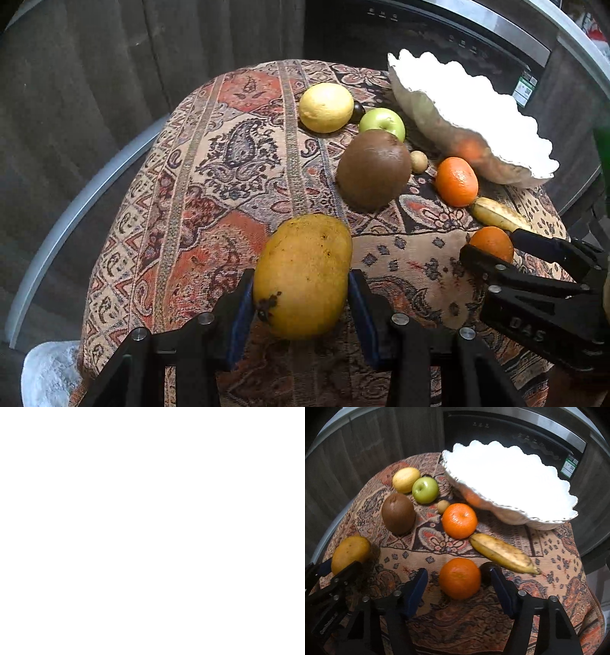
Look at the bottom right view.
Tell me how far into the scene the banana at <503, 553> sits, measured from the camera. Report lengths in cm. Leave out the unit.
13.3

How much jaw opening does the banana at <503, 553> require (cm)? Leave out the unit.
2.9

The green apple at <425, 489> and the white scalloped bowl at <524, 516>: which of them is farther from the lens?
green apple

